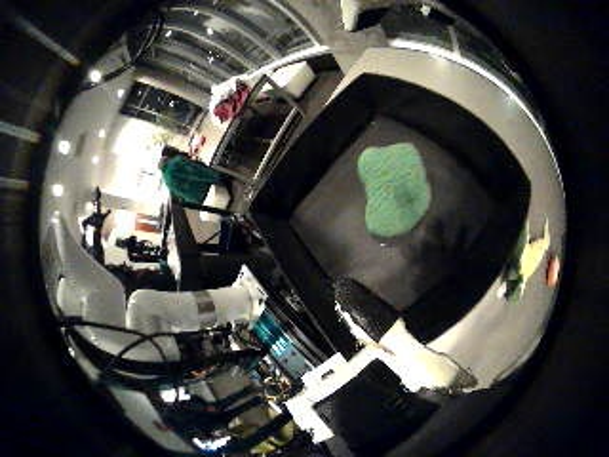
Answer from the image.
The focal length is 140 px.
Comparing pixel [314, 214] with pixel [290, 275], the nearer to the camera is pixel [290, 275].
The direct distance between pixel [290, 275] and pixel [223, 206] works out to 195 centimetres.
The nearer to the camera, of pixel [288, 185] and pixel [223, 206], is pixel [288, 185].
